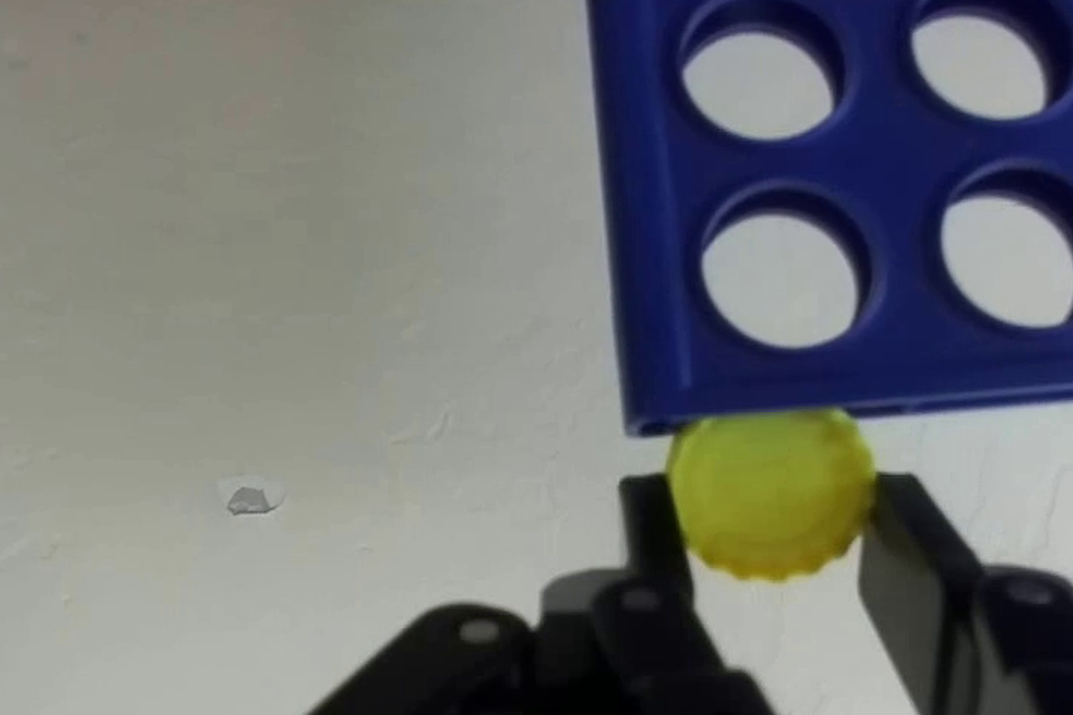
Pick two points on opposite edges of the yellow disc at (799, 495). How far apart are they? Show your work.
Physical size ≈ 2.9 cm
Endpoints: (677, 504), (873, 490)
Size in the image = √((873 − 677)² + (504 − 490)²) = 196 px
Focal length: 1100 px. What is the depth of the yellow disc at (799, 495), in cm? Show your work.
Distance = focal length × physical size / size in the image = 1100 × 2.9 / 196 = 16.3 cm
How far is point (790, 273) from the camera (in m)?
0.395
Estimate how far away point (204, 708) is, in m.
0.336
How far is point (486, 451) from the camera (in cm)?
36.5
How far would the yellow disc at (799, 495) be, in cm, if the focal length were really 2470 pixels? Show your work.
Distance = focal length × physical size / size in the image = 2470 × 2.9 / 196 = 36.5 cm
